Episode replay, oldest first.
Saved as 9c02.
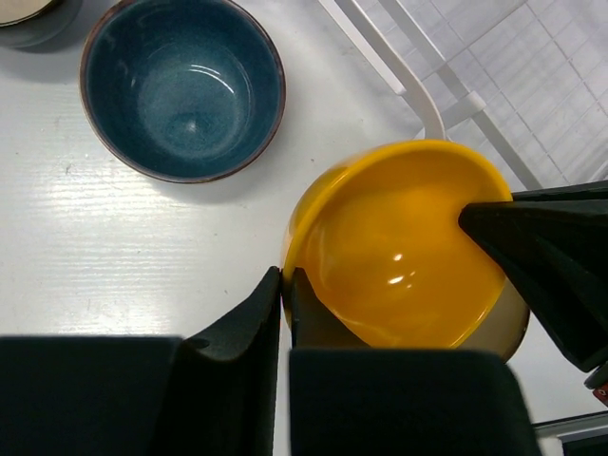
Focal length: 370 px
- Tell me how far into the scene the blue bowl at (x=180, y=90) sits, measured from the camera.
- approx. 31.3 cm
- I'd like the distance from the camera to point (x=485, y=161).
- approx. 15.0 cm
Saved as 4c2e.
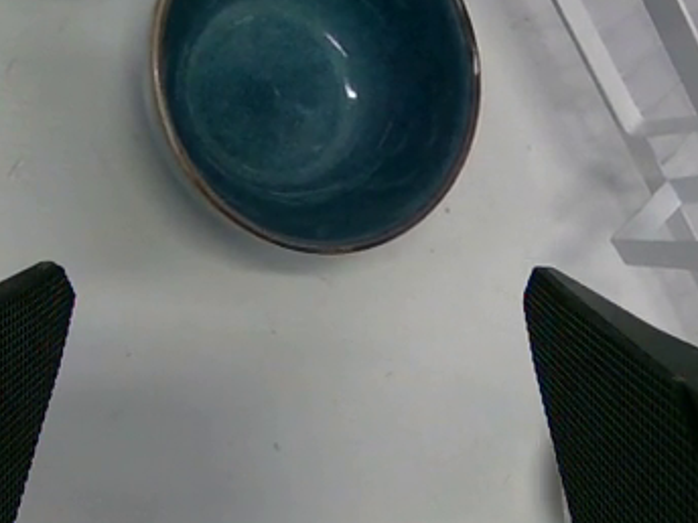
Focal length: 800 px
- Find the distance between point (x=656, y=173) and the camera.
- approx. 40.3 cm
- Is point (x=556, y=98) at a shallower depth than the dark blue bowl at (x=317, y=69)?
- nope
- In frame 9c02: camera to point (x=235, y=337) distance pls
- approx. 7.9 cm
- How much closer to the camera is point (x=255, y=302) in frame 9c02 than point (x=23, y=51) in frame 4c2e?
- 19.8 cm
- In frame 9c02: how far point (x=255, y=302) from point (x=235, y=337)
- approx. 2.5 cm
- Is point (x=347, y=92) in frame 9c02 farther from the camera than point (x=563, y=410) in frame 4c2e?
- yep
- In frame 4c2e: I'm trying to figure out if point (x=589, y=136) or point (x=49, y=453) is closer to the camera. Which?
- point (x=49, y=453)
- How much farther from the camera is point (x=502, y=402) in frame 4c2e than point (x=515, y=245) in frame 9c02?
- 26.7 cm
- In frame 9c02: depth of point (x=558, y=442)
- approx. 39.7 cm
